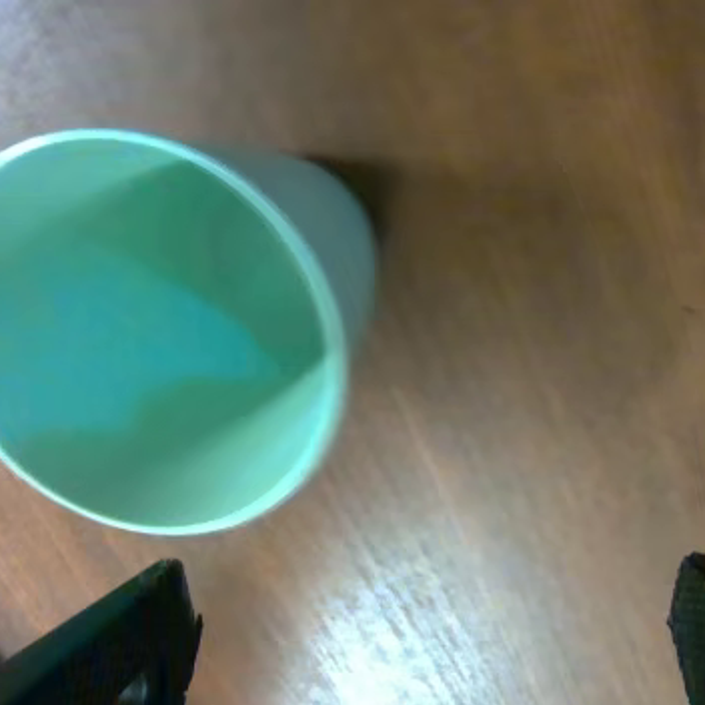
To line the gripper up with the mint green bowl at pixel column 151, row 279, it needs to move seven centimetres to the left.
Ignoring sideways offset, the mint green bowl at pixel column 151, row 279 is ahead of the fingertips along the gripper's axis by nine centimetres.
